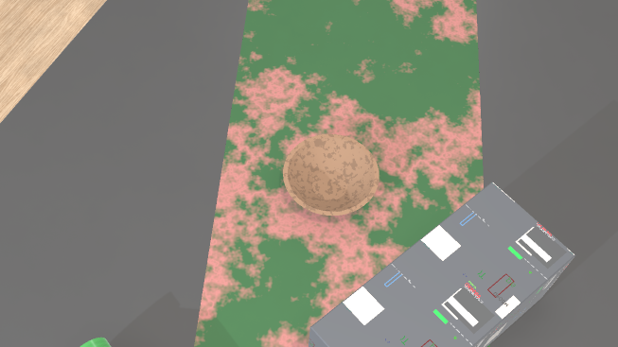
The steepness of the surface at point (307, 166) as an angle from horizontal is 39°.
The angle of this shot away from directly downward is 32°.
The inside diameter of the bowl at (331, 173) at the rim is 7 centimeters.
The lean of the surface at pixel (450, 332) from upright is 90°.
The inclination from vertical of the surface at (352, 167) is 51°.
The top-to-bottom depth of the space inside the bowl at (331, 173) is 2 centimeters.
